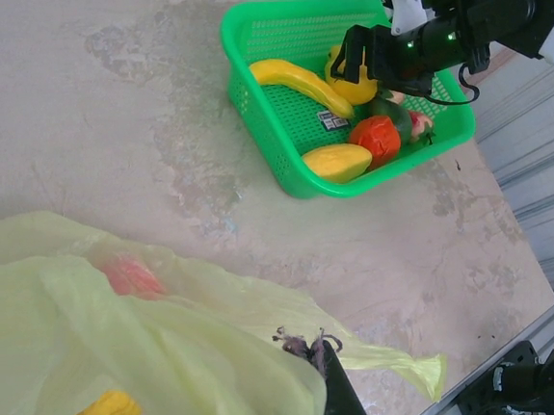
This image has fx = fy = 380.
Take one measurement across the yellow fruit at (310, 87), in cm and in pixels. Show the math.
Actual span ≈ 15.5 cm
Edge pixels: (253, 64), (350, 104)
Apparent span = √((350 - 253)² + (104 - 64)²) = 105 px
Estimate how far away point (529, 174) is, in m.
0.753
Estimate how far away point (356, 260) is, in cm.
51.2
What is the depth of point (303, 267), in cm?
46.8
